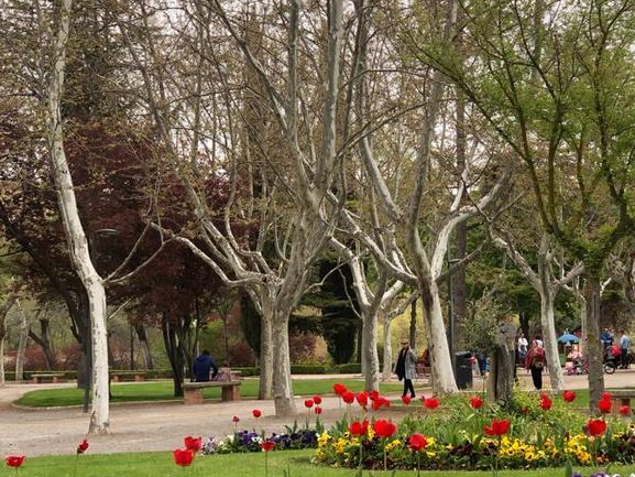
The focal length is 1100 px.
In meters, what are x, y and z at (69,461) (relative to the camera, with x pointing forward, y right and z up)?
(14.15, -3.13, -2.82)

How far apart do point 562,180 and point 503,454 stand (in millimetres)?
18677

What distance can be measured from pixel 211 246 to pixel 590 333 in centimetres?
1045

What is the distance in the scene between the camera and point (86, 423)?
24981 millimetres

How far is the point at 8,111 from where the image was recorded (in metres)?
28.6

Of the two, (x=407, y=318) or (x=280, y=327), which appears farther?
(x=407, y=318)

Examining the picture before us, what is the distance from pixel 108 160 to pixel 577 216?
13596 millimetres

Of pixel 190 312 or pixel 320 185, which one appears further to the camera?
pixel 190 312

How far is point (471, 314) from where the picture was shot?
45.8 meters

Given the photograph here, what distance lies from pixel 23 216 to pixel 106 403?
492 inches

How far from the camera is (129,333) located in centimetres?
7853

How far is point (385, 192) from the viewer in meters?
22.6

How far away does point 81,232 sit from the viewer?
827 inches

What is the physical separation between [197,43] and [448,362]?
889cm

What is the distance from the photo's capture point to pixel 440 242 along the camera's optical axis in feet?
84.4

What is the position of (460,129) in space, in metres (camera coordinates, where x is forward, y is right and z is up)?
(27.11, 3.55, 2.71)

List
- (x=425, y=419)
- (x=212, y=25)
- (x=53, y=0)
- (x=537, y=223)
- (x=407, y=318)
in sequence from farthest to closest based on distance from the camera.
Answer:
(x=407, y=318), (x=537, y=223), (x=212, y=25), (x=53, y=0), (x=425, y=419)

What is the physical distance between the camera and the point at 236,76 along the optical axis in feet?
84.9

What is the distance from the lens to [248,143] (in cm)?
2550

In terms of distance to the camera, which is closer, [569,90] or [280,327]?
[569,90]

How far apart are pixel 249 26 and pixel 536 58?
245 inches

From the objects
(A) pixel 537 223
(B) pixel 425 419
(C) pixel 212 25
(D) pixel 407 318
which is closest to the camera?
(B) pixel 425 419

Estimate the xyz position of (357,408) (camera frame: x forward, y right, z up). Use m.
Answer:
(24.80, 0.90, -3.82)
